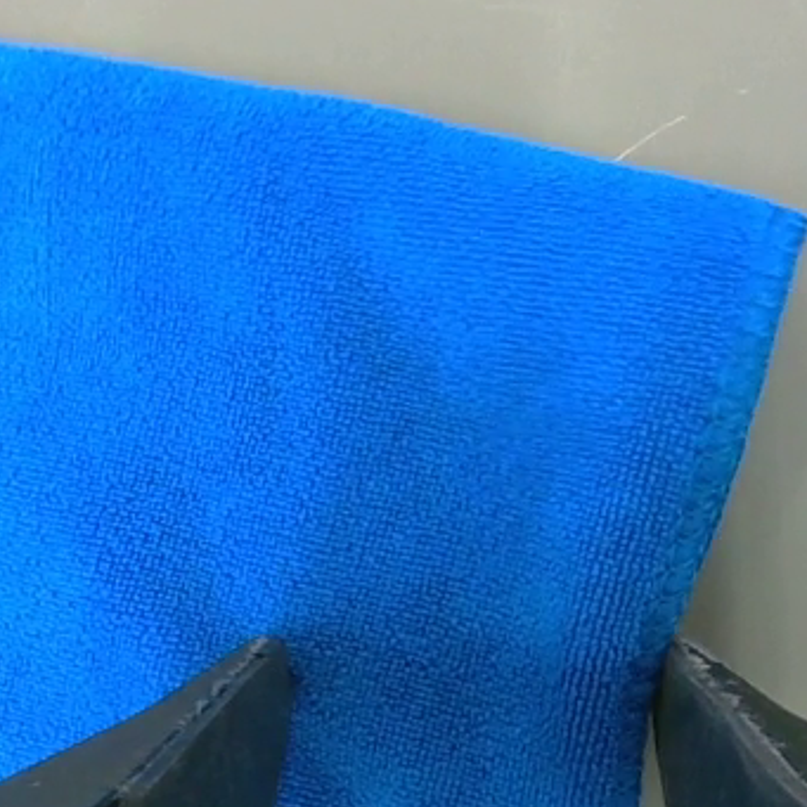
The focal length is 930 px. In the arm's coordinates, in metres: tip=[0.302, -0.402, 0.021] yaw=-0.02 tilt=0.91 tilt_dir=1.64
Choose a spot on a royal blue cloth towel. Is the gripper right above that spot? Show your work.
Royal blue cloth towel: at (164, 396)
Going straight down, the gripper lands at: (465, 660)
Gap right in the picture ≈ -0.050 m
Gap up in the picture ≈ 0.044 m
Picture right, in the arm's axes = (cos(yaw), sin(yaw)) = (cos(-0.02), sin(-0.02)) = (1.000, -0.020)
Picture up, in the arm's axes = (-sin(yaw), cos(yaw)) = (0.020, 1.000)
Move = gap right × picture right + gap up × picture up = -0.050 × (1.000, -0.020) + 0.044 × (0.020, 1.000) = (-0.049, 0.045) m
Goal = tip + move = (0.302, -0.402) + (-0.049, 0.045) = (0.253, -0.357) m
Length of the move = √((-0.049)² + 0.045²) = 0.067 m
Lined up (within 0.02 m)? 0.067 ≥ 0.02, so no
